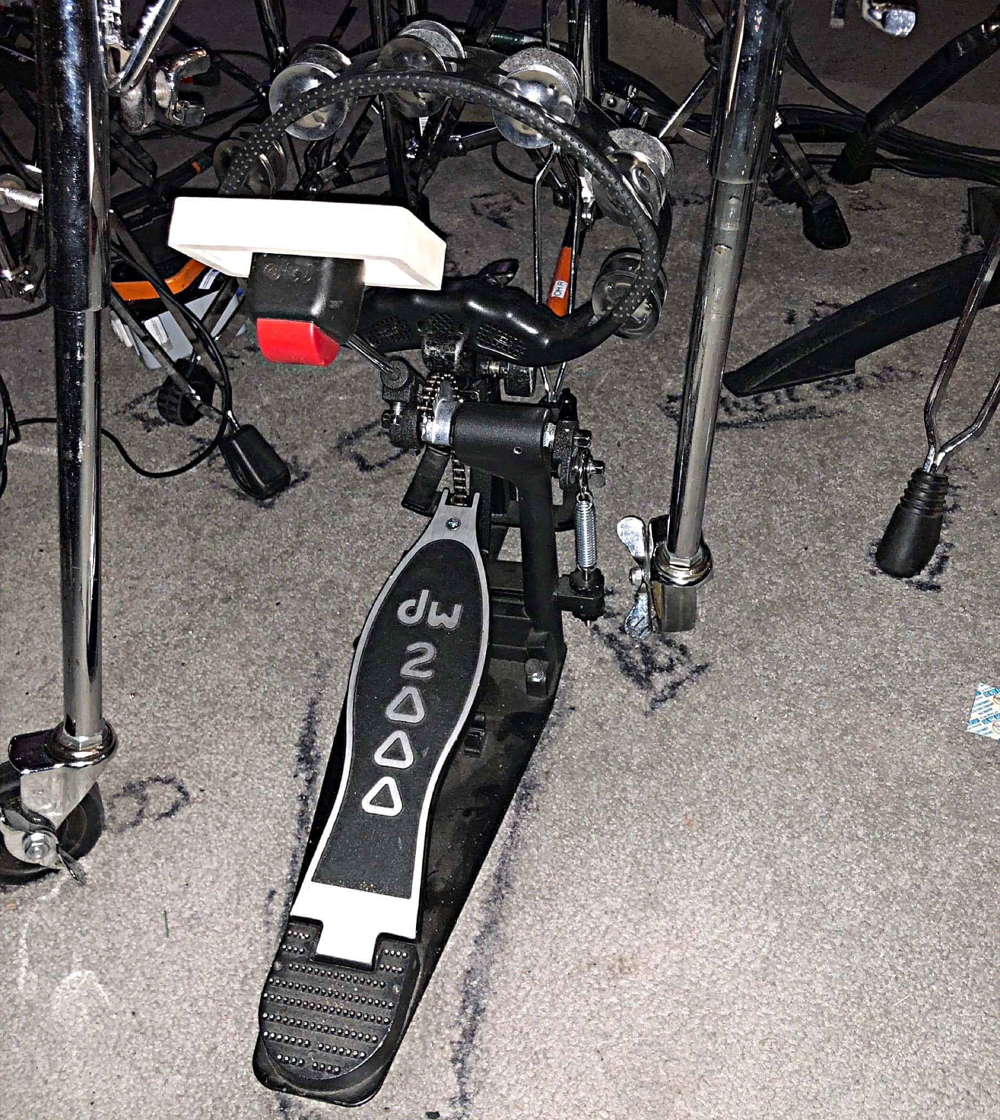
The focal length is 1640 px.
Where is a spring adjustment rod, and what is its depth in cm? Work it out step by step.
Position in the image: (585, 532)
Opposite edges: (584, 490), (587, 572)
Size in the image = sqrt((587 - 584)^2 + (572 - 490)^2) = 82 px
Physical size: about 4.1 cm
Depth = focal length * physical size / size in the image = 1640 * 4.1 / 82 = 82.0 cm
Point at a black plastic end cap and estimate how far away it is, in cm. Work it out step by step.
Position in the image: (914, 525)
Opposite edges: (894, 576), (934, 475)
Size in the image = sqrt((934 - 894)^2 + (576 - 475)^2) = 109 px
Physical size: about 6.0 cm
Depth = focal length * physical size / size in the image = 1640 * 6.0 / 109 = 90.3 cm
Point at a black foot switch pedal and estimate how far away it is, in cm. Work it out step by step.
Position in the image: (388, 824)
Opposite edges: (321, 1098), (469, 506)
Size in the image = sqrt((469 - 321)^2 + (1098 - 506)^2) = 610 px
Physical size: about 28.7 cm
Depth = focal length * physical size / size in the image = 1640 * 28.7 / 610 = 77.2 cm
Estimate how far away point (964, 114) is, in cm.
125.2
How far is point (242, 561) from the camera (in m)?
0.947
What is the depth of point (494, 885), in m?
0.798
